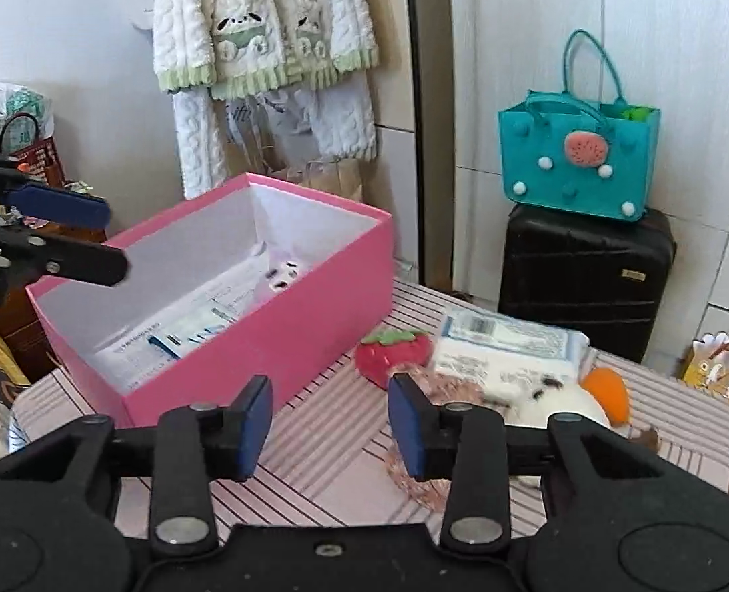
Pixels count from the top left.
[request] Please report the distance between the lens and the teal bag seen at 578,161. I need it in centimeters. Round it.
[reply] That's 80 centimeters.
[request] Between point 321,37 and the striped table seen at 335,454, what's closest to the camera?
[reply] The striped table seen at 335,454 is nearer the lens.
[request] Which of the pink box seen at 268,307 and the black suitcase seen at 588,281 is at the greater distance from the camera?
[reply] The farther one is the black suitcase.
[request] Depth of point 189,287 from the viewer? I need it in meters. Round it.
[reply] That's 0.52 meters.
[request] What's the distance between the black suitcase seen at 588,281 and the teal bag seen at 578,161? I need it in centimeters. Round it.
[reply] Straight line: 23 centimeters.
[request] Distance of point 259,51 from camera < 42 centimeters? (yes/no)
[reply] no
